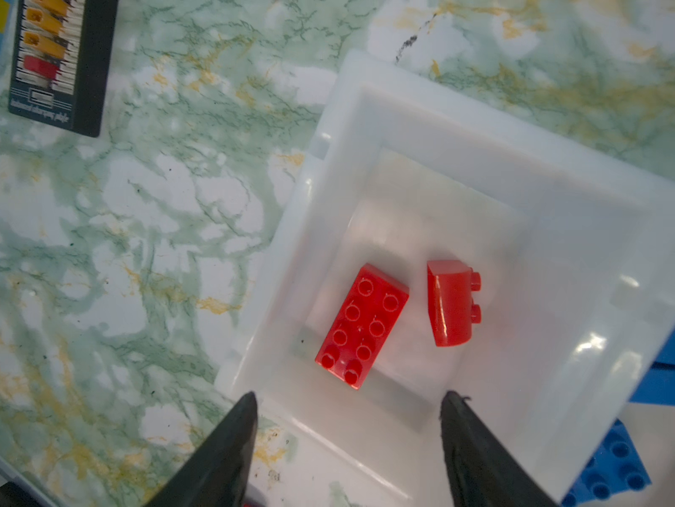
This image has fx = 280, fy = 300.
- What depth would a depth sensor at the camera report for the black-framed board at x=60, y=61 in centimetres? Digits only.
= 21.0
- What depth would a depth sensor at the camera report for the point at x=85, y=58 in centimetres? Digits only.
= 20.8
- What depth would a depth sensor at the camera report for the long studded brick at x=360, y=324 in centimetres? Digits only.
= 16.8
- What depth would a depth sensor at the camera report for the point at x=402, y=402 in centimetres? Digits only.
= 18.7
- What depth would a depth sensor at the camera report for the point at x=428, y=191 in centimetres? Digits only.
= 17.0
- What depth would a depth sensor at the camera report for the point at x=446, y=166 in centimetres? Digits only.
= 14.8
- Which is further into the scene, the point at x=366, y=238 or the point at x=73, y=188?
= point at x=73, y=188
